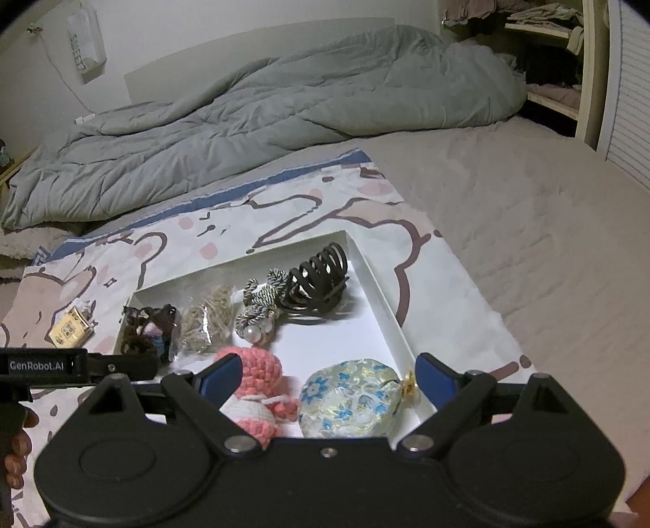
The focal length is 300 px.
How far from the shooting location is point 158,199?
0.703 metres

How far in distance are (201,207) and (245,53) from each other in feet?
2.644

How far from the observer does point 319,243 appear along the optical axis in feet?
1.270

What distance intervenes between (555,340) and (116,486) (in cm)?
39.0

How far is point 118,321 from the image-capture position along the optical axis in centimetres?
39.2

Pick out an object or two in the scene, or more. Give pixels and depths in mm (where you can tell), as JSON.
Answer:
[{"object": "pearl", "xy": [252, 334], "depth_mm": 305}, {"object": "grey duvet", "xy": [264, 109], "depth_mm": 718}, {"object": "floral pouch", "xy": [349, 399], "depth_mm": 232}, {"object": "gold packet", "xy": [70, 331]}, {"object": "pink crochet doll", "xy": [260, 379], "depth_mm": 248}, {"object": "shallow white box", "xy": [377, 293], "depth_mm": 306}]

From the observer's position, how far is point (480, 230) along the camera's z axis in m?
0.436

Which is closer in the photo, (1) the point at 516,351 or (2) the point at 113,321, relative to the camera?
(1) the point at 516,351

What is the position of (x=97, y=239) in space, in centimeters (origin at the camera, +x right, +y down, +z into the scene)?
(-59.8, -11.1, 59.8)

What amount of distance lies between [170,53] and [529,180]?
131.8 cm

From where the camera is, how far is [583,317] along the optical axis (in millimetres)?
288

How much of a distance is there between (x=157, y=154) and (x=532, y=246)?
0.923 m

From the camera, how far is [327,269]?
333 mm

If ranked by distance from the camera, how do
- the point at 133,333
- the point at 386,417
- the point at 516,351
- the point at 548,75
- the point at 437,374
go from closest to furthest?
the point at 437,374, the point at 386,417, the point at 516,351, the point at 133,333, the point at 548,75

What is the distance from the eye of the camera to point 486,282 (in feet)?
1.197

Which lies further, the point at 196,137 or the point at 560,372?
the point at 196,137

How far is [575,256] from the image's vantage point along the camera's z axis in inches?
14.14

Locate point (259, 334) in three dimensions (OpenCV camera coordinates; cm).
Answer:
(-7.5, 5.5, 30.8)
